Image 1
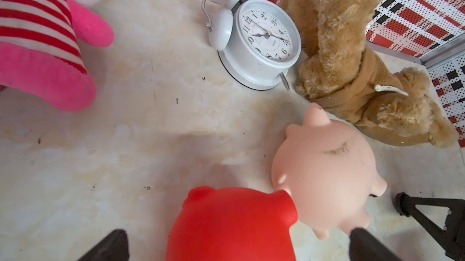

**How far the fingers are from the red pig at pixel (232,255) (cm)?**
about 6.5cm

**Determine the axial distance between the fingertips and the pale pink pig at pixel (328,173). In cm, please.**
about 11.3cm

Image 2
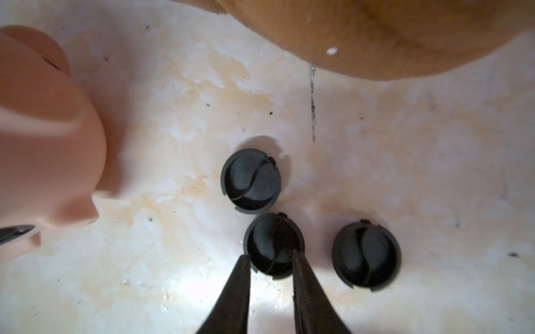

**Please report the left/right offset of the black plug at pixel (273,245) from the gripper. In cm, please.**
right by 0.2cm

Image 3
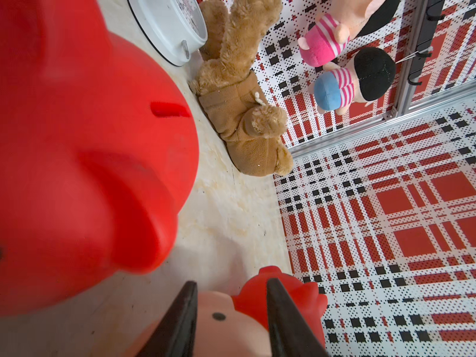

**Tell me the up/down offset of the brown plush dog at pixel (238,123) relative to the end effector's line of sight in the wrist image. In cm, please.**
up by 0.9cm

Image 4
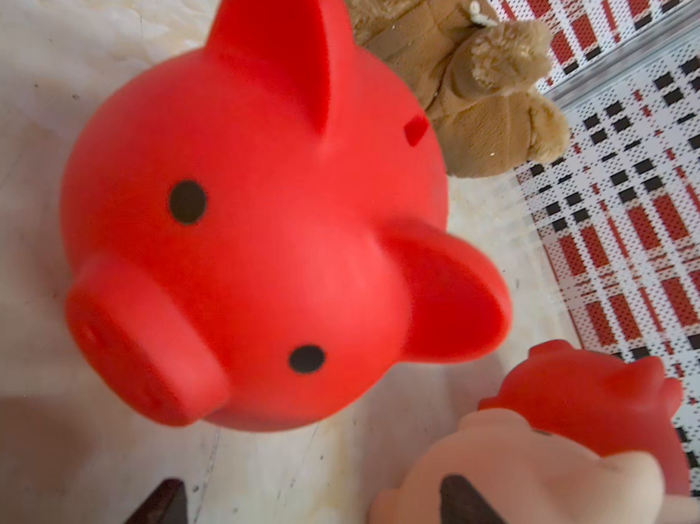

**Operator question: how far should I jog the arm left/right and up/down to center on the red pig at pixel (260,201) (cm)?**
left by 0.9cm / up by 6.6cm

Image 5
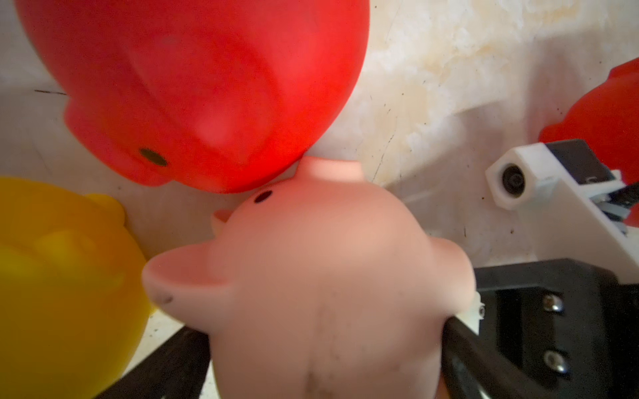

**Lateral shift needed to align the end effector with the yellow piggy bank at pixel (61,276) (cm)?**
left by 7.6cm

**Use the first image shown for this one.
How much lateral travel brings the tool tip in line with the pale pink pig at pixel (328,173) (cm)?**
right by 9.0cm

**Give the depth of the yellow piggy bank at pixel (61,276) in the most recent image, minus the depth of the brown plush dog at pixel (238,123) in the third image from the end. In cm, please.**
-27.5cm

